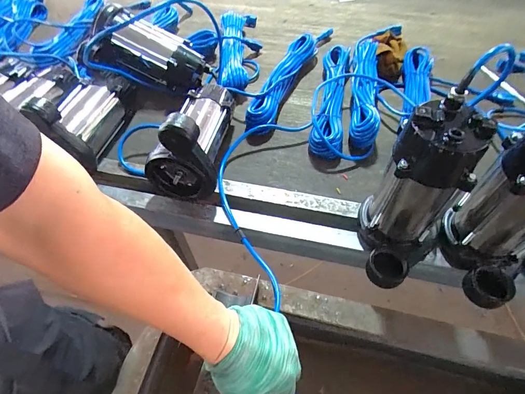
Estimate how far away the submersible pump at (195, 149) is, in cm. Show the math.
Opposite edges: (209, 83), (181, 200)
Real span ≈ 22.1 cm
Apparent span = √((209 − 181)² + (200 − 83)²) = 120 px
Focal length ≈ 330 px
Depth = focal length × real span / apparent span = 330 × 22.1 / 120 = 60.8 cm
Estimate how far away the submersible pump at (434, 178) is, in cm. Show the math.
Opposite edges: (465, 104), (371, 282)
Real span ≈ 27.1 cm
Apparent span = √((465 − 371)² + (282 − 104)²) = 201 px
Depth = focal length × real span / apparent span = 330 × 27.1 / 201 = 44.5 cm
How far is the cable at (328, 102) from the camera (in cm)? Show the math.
Opposite edges: (334, 45), (325, 159)
Real span ≈ 25.6 cm
Apparent span = √((334 − 325)² + (159 − 45)²) = 114 px
Depth = focal length × real span / apparent span = 330 × 25.6 / 114 = 74.1 cm
